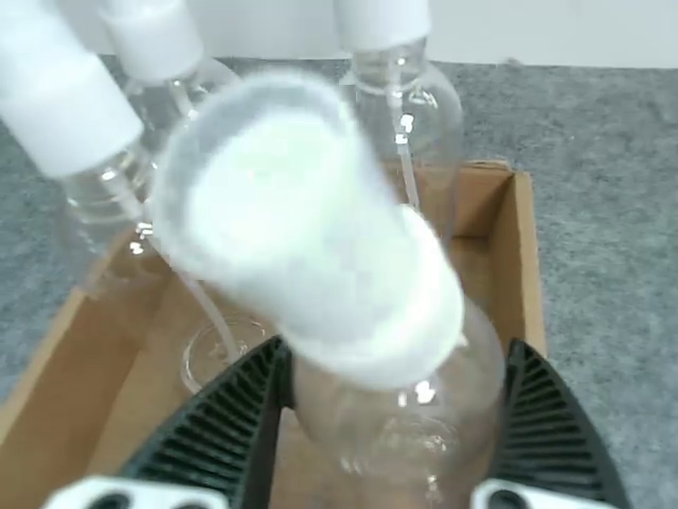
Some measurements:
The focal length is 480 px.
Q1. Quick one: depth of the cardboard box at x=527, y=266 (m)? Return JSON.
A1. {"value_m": 0.153}

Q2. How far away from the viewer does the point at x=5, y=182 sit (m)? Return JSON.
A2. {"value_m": 0.266}

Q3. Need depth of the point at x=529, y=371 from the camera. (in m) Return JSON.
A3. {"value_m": 0.102}

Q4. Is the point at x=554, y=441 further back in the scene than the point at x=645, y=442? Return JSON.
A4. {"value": false}

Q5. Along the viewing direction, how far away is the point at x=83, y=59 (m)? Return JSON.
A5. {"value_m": 0.092}

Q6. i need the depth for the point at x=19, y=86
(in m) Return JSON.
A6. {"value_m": 0.087}

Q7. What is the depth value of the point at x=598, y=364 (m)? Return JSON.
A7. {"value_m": 0.174}

